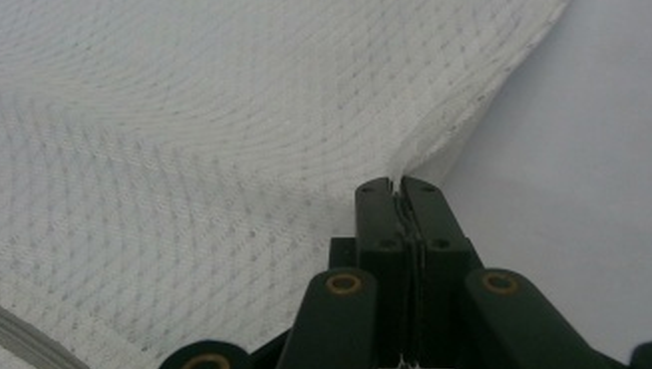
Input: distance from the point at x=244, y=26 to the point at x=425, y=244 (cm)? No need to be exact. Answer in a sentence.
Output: I get 14 centimetres.
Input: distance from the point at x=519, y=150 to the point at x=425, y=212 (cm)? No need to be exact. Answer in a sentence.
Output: I get 7 centimetres.
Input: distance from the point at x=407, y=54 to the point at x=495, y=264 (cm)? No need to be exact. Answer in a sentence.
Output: I get 8 centimetres.
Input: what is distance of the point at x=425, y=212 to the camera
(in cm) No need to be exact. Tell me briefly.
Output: About 9 centimetres from the camera.
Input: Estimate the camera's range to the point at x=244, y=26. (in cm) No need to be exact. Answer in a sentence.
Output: It's about 18 centimetres away.
